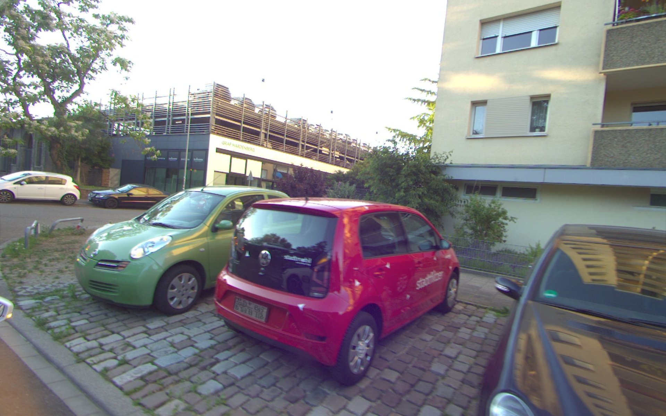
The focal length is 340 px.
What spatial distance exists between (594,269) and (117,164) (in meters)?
40.6

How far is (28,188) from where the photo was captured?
1643 centimetres

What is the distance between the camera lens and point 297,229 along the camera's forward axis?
9.93 feet

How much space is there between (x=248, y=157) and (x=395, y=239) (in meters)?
28.7

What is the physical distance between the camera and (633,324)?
346 centimetres

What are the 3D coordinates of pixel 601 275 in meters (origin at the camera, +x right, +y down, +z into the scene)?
(2.76, 0.57, 3.54)

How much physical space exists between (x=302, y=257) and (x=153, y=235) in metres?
1.87

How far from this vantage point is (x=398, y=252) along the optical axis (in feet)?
11.7

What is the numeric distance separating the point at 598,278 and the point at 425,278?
6.13 feet

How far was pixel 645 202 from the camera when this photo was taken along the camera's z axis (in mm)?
9435

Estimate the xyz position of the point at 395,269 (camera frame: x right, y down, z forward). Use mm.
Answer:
(586, 480, 3259)

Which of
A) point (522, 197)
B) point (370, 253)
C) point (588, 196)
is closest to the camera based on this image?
point (370, 253)

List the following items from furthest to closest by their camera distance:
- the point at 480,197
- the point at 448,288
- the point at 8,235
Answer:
the point at 480,197, the point at 8,235, the point at 448,288

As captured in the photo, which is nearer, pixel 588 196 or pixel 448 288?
pixel 448 288

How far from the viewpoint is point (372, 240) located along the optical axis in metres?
3.06

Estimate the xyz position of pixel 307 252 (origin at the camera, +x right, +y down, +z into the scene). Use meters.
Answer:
(-0.32, 0.41, 4.10)

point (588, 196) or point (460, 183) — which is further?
point (460, 183)

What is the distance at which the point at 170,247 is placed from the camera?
402cm

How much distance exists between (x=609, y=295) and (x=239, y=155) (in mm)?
29294

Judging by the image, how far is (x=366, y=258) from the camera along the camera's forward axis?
290 centimetres

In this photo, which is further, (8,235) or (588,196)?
(588,196)

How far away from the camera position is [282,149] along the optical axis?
33882mm

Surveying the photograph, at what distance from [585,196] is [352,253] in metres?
10.5
